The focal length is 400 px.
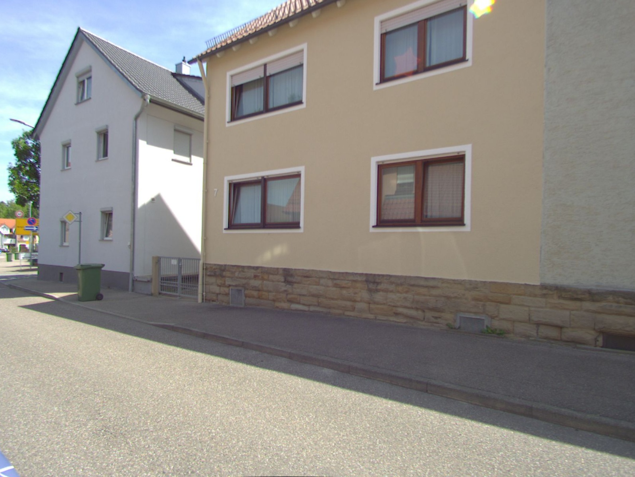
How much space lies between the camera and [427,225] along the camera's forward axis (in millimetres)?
7583

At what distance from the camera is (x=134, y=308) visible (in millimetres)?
10664

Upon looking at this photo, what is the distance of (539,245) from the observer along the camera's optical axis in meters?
6.47

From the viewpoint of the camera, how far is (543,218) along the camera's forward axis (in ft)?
21.2

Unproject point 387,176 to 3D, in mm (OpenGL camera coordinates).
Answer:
(1445, 1244, -8367)

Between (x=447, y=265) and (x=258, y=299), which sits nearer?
(x=447, y=265)

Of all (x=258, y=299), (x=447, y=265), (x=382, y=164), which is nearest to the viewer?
(x=447, y=265)

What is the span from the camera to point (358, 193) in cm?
824

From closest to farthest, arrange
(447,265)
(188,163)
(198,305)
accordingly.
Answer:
(447,265) < (198,305) < (188,163)

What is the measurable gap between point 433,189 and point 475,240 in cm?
136

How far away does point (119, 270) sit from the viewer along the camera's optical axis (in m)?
13.4

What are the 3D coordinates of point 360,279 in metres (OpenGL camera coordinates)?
(0.85, -0.80, -8.09)

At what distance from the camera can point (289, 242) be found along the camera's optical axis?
30.2 feet

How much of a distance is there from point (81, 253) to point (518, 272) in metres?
15.0

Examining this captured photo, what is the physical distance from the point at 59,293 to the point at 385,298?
11.8 m

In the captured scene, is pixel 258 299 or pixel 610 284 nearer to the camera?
pixel 610 284

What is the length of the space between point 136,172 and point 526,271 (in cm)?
1177

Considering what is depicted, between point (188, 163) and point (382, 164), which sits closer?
point (382, 164)

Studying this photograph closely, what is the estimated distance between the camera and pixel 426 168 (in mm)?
7773

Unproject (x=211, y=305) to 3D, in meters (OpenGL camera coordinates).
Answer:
(-2.91, -1.78, -10.68)

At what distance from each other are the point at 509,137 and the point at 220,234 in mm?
7080

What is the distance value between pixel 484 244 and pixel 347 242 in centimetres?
262

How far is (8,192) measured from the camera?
20286 millimetres
